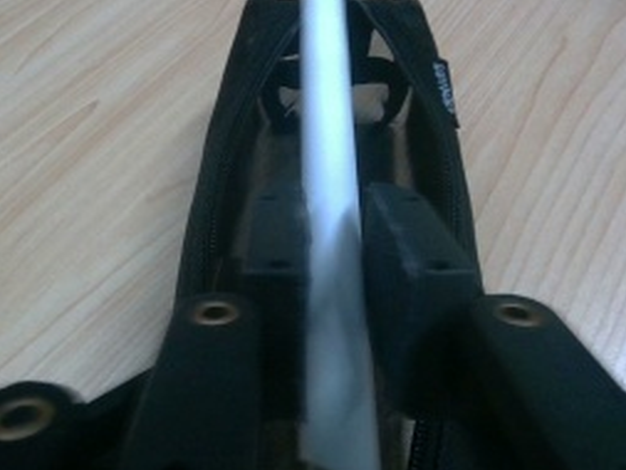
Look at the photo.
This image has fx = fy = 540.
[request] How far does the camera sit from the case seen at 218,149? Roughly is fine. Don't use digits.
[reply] fourteen centimetres
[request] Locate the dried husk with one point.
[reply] not visible
